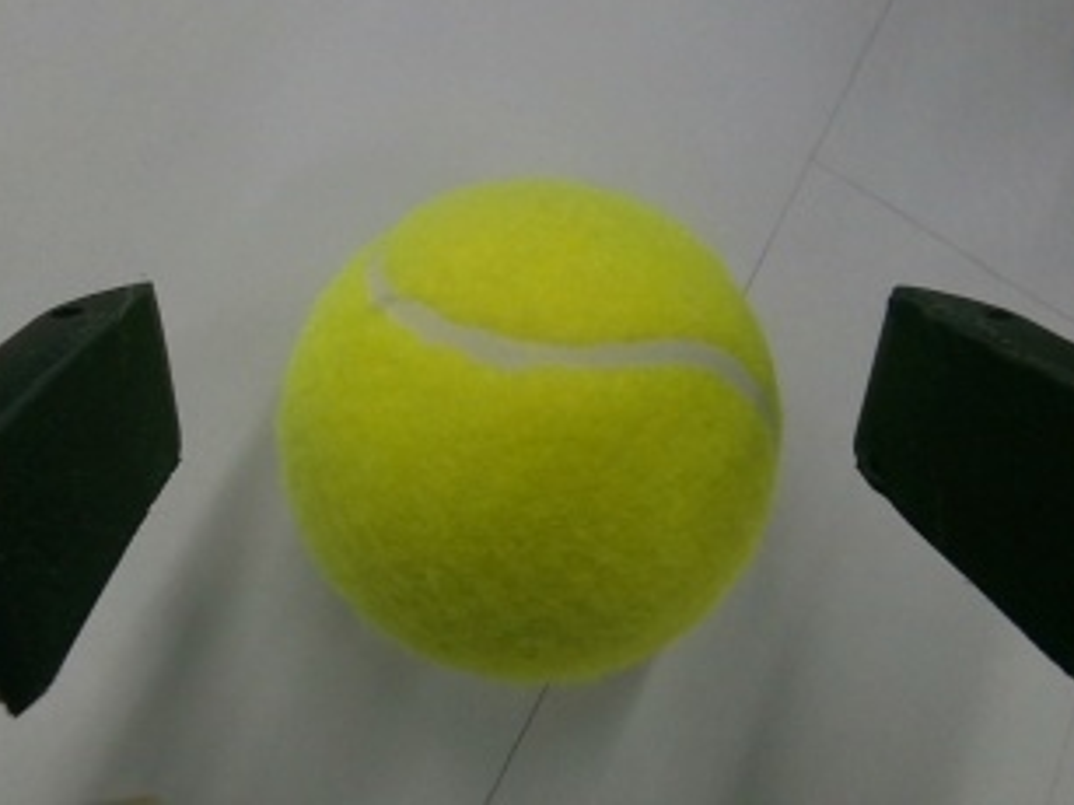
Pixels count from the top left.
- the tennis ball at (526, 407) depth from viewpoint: 0.073 m
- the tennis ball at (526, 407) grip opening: 0.058 m
